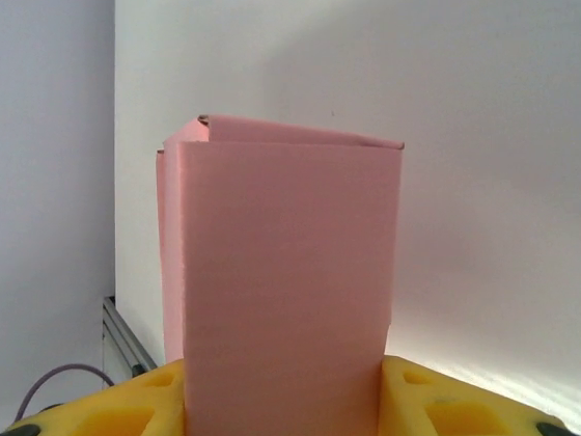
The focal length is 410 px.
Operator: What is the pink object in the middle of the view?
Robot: A cardboard box
Operator: What distance separates the point at 203,352 from the point at 57,370? (Unit: cm)
Robot: Approximately 79.4 cm
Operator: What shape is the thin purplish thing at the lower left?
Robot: It is a thin, curved line that arches like a bent cable.
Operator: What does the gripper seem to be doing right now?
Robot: Holding a box
